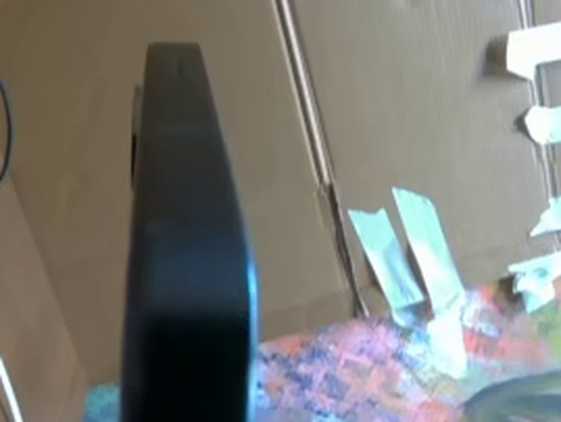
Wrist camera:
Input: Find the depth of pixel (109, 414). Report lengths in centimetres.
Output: 107.1 cm.
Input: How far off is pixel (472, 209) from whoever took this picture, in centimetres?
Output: 109.0 cm.
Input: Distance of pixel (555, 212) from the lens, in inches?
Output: 43.9 in.
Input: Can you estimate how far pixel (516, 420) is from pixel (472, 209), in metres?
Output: 0.384 m.
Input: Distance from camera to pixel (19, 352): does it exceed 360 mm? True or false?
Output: True.
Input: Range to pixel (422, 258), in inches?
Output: 43.2 in.
